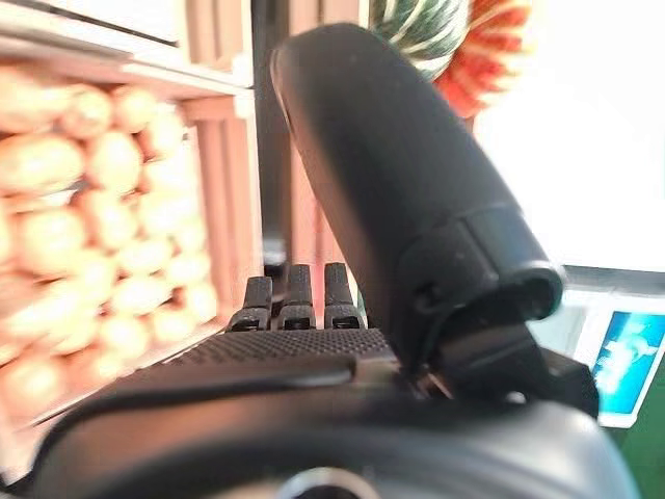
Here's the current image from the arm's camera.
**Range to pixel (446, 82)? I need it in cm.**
53.9

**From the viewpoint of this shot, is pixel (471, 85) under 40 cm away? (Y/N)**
N

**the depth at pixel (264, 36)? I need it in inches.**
18.2

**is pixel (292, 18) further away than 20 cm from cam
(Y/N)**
Y

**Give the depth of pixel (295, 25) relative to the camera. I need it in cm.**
42.8

